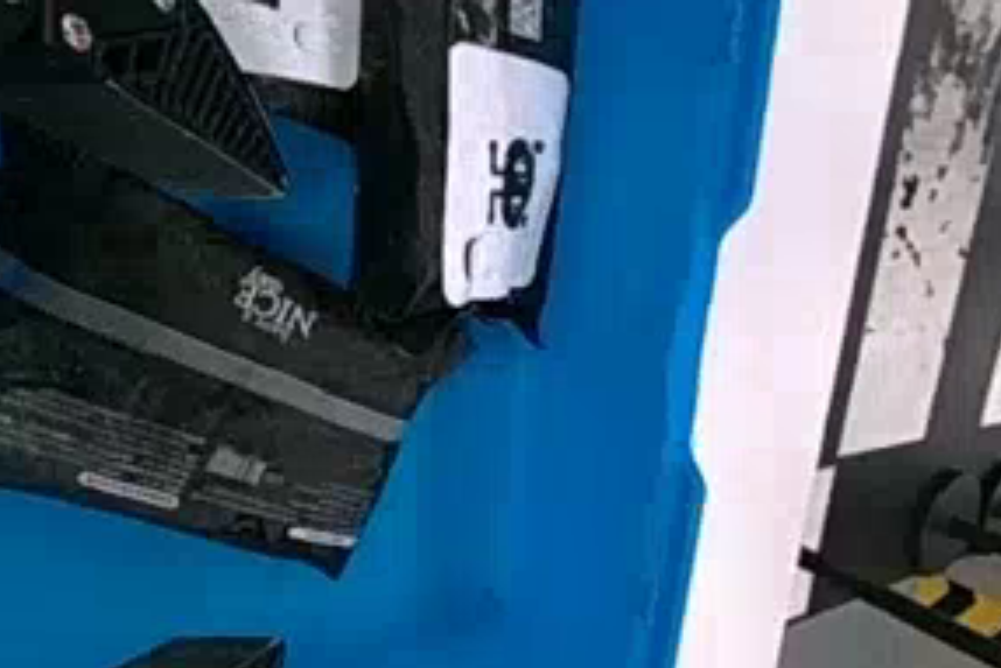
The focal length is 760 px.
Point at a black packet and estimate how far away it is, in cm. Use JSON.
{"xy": [173, 389], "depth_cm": 19.1}
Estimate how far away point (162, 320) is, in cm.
18.5
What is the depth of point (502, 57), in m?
0.200
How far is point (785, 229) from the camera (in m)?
0.347
